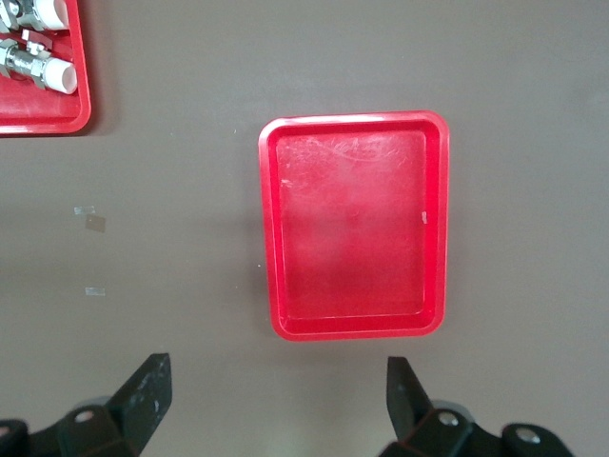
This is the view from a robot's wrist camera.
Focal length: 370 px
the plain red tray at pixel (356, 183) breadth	0.26 metres
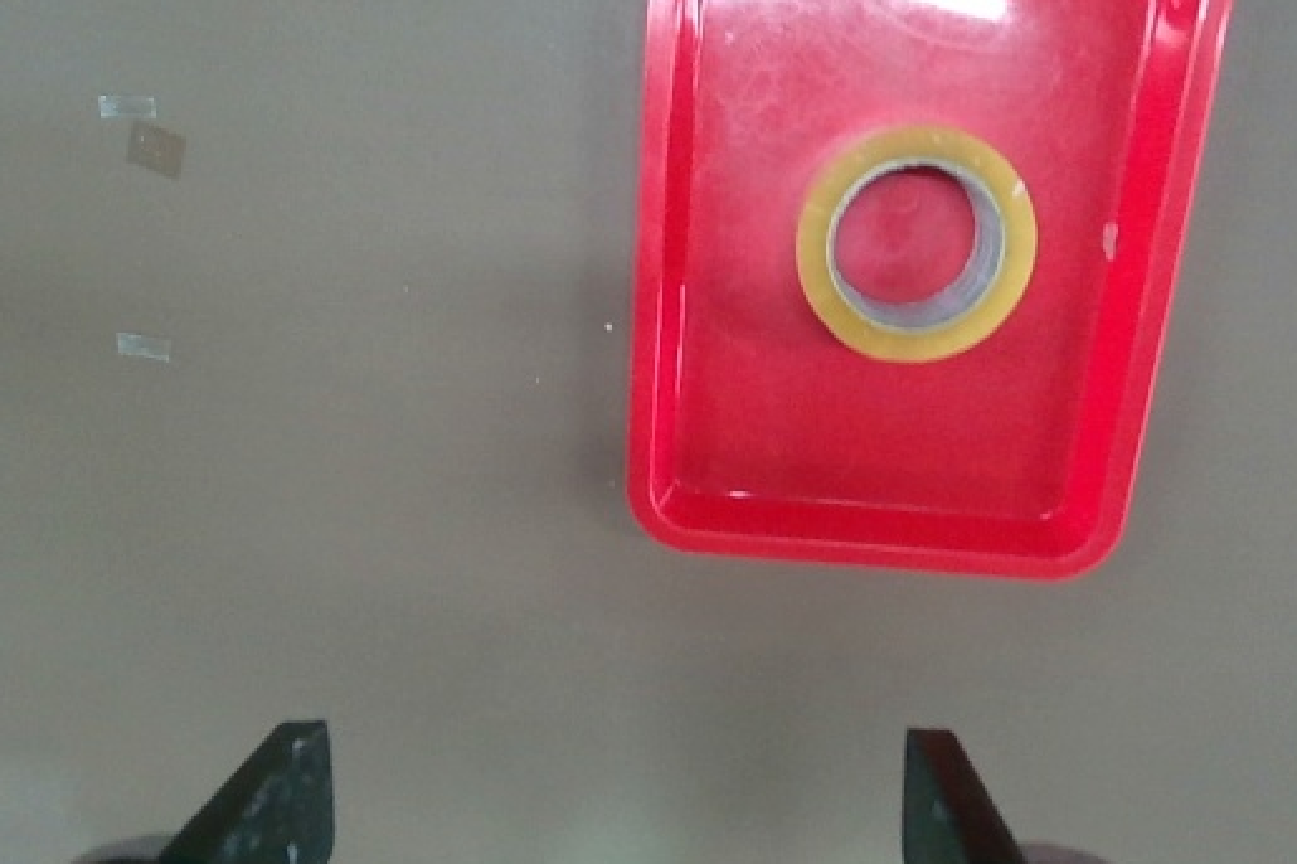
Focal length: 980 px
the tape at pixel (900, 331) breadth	0.11 metres
